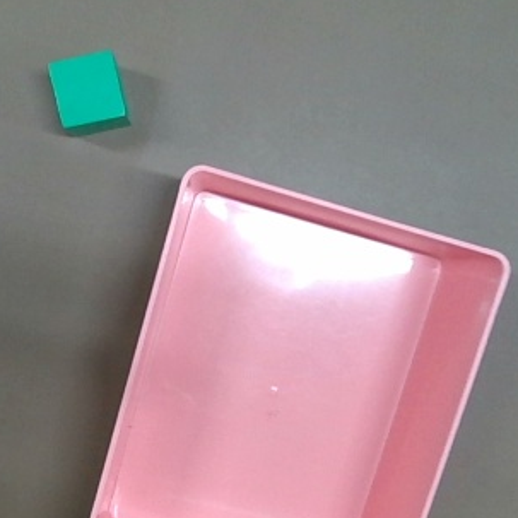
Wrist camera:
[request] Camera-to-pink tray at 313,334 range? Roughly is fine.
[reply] 0.57 meters
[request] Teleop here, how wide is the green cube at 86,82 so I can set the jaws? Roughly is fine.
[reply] 0.05 meters
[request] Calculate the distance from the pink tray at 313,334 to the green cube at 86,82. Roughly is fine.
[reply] 0.27 meters
